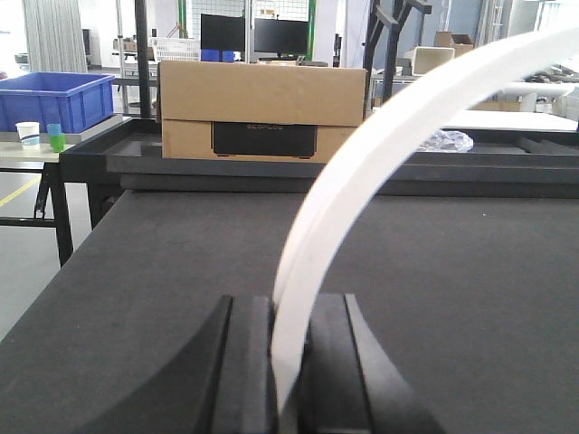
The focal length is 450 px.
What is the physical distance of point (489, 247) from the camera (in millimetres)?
802

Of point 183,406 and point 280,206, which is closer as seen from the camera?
point 183,406

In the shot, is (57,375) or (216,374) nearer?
(216,374)

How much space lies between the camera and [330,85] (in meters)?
0.99

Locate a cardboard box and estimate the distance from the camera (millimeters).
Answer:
(263, 113), 992 millimeters

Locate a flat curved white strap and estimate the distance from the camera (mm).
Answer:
(380, 136), 84 mm

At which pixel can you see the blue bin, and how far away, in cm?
[54,100], 144.9 cm

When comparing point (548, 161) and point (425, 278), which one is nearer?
point (425, 278)

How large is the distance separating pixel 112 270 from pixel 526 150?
1.82m

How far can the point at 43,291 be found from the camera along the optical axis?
624 millimetres

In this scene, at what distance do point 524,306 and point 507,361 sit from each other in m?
0.14

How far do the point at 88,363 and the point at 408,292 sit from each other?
42.6 centimetres

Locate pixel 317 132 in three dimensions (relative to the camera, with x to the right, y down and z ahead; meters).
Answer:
(0.084, -0.147, 1.015)

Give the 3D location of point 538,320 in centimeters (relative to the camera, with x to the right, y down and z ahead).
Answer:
(33.8, 16.2, 58.8)

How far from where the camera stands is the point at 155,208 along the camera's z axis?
0.92m

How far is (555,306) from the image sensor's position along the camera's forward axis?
0.62 meters

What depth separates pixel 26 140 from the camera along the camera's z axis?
4.610ft

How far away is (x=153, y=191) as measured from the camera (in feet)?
3.33

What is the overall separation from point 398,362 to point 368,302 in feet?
0.40

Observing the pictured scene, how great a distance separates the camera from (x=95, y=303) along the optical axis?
23.55 inches
